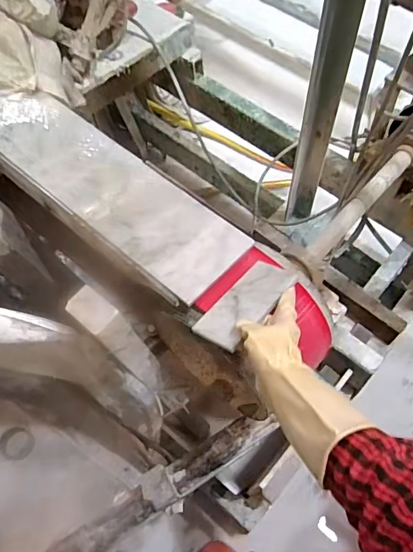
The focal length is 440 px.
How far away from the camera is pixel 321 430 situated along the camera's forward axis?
39.9 centimetres

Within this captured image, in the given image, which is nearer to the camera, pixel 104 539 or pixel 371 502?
pixel 371 502

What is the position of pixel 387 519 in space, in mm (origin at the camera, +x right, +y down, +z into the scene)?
(142, 192, 325)

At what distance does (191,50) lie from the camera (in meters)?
1.301

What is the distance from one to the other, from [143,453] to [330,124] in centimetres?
88.7

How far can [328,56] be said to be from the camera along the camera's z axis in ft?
2.641

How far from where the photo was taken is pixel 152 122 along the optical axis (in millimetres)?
1701

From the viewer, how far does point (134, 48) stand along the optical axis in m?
1.074

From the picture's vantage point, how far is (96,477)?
4.048 feet

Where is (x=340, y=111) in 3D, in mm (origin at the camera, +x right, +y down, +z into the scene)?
(348, -422, 1147)

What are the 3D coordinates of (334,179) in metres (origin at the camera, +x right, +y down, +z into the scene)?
(0.341, -0.254, 1.166)

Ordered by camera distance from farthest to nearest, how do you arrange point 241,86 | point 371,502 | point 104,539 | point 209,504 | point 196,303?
point 241,86
point 209,504
point 104,539
point 196,303
point 371,502

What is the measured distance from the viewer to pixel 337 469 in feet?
1.263

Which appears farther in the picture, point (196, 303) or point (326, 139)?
point (326, 139)

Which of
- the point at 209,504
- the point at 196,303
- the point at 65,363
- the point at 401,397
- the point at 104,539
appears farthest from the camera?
the point at 401,397

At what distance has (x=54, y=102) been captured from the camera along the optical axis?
88.4 cm

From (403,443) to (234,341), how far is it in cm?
25.2

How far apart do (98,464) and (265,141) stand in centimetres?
103.4

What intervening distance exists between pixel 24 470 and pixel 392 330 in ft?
3.496

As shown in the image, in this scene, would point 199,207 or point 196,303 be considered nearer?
point 196,303

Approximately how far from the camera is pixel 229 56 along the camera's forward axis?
2.221 meters

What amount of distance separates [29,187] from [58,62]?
0.309 m

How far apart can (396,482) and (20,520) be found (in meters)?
1.206
